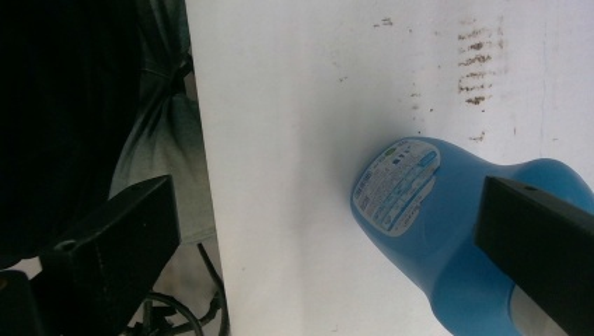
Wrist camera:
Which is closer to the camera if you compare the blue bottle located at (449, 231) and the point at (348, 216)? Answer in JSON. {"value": "blue bottle located at (449, 231)"}
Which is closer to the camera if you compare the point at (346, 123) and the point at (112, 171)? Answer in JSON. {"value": "point at (346, 123)"}
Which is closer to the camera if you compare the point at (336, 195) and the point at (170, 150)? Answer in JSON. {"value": "point at (336, 195)"}
